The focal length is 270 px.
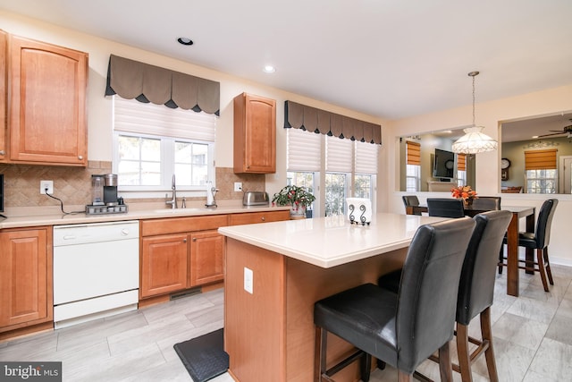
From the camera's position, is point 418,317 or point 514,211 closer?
point 418,317

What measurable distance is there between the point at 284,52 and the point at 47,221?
106 inches

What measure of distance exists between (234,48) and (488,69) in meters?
3.06

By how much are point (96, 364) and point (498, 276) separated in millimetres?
4327

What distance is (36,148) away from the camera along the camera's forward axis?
2246mm

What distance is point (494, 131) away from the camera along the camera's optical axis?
449 centimetres

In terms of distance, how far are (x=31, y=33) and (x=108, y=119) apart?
880mm

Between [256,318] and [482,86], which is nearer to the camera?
[256,318]

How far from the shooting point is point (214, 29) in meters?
2.58

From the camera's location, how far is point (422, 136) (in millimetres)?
6570

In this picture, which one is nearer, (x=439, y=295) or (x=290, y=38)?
(x=439, y=295)

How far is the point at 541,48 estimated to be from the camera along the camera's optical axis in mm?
2855

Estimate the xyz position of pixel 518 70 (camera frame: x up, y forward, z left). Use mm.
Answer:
(1490, 3354, -2875)

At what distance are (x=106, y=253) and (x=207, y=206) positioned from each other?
3.99 ft

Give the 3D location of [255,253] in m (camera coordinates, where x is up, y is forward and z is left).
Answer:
(-0.33, 1.41, 0.16)

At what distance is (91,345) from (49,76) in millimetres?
2180

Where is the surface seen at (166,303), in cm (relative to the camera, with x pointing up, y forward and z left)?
(-112, 269, 118)

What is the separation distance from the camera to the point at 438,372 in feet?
5.65

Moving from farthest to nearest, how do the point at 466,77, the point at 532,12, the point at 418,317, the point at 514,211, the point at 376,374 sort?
the point at 466,77, the point at 514,211, the point at 532,12, the point at 376,374, the point at 418,317

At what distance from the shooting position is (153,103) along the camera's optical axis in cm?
300

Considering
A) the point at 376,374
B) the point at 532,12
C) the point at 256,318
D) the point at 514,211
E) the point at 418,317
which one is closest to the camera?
the point at 418,317

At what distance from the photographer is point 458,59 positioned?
3096mm

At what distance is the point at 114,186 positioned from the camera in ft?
8.87
